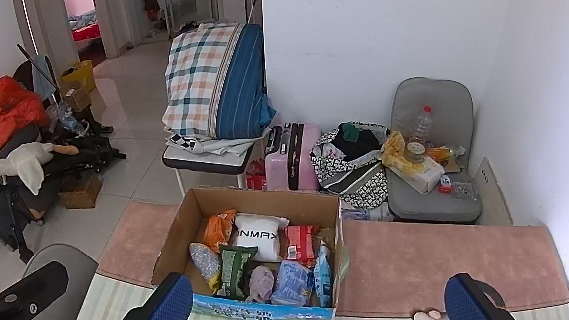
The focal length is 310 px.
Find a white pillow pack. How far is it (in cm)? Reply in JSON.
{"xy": [257, 238], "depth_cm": 63.0}
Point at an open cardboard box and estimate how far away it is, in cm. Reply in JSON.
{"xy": [171, 233], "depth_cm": 57.3}
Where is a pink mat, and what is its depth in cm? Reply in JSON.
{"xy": [444, 263], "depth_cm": 66.2}
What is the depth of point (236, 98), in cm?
127.9
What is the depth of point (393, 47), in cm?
115.9
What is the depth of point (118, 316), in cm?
52.7
